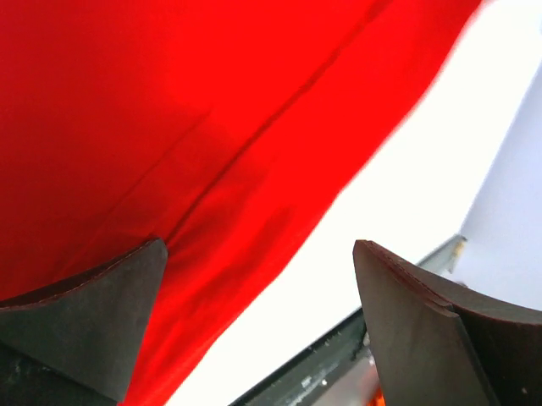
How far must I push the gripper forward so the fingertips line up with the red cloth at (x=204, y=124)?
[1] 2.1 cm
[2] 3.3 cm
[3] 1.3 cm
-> 2
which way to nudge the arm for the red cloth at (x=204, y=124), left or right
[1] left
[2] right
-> 1
